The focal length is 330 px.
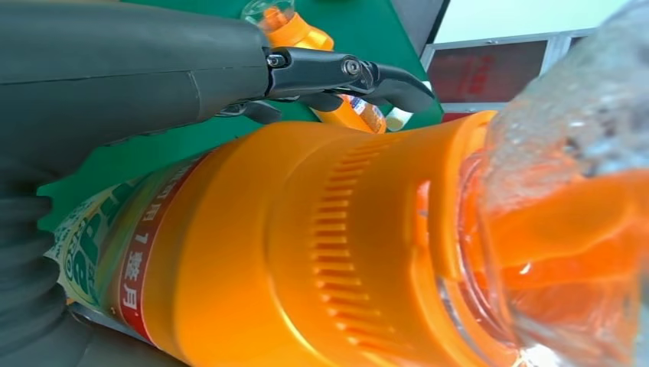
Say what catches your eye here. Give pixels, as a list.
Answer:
- orange bottle [307,245]

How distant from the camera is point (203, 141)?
0.432 m

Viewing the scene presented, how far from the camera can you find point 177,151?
1.332ft
